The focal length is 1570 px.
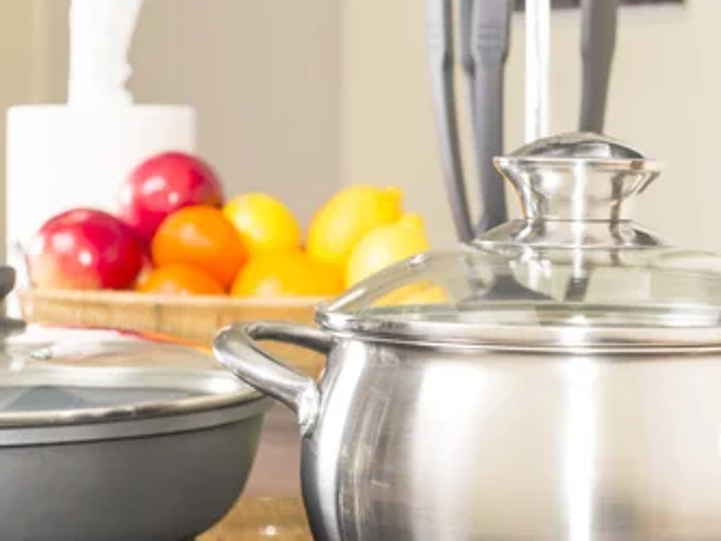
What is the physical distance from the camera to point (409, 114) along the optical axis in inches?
179

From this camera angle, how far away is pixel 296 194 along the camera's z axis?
4768 mm

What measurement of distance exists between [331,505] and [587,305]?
11cm

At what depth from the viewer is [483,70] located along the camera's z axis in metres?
1.54

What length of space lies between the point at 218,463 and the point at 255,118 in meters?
4.13

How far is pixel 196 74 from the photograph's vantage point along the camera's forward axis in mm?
4772

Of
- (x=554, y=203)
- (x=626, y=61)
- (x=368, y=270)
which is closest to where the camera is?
(x=554, y=203)

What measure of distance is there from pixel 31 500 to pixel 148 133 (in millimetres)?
1001

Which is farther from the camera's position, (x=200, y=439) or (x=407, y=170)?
(x=407, y=170)

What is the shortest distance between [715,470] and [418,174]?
13.6 ft

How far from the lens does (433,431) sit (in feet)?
1.54

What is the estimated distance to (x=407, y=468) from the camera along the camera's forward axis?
1.55 ft

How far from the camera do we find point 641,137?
173 inches

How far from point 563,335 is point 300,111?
4295 millimetres

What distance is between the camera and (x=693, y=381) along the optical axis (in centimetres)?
46

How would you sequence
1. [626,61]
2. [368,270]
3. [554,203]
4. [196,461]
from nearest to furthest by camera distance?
[554,203] < [196,461] < [368,270] < [626,61]

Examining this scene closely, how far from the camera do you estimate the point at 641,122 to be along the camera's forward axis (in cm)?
440

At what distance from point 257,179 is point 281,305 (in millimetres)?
3744

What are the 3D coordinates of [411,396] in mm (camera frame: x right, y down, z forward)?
(16, 38, 479)

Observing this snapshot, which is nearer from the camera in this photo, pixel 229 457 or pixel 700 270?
pixel 700 270

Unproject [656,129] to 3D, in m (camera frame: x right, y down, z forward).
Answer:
(0.83, -0.40, 4.38)

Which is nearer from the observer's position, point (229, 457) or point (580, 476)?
point (580, 476)

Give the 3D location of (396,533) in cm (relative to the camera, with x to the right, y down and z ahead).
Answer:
(1, 8, 48)
